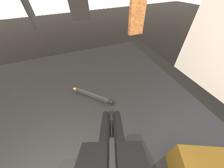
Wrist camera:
Which direction and how far sideways to align the fingertips with the pencil?
=> Left: 0.034 metres.
Along the tool's pointing axis, how far past the tip is the pencil?
=> Around 0.099 metres.
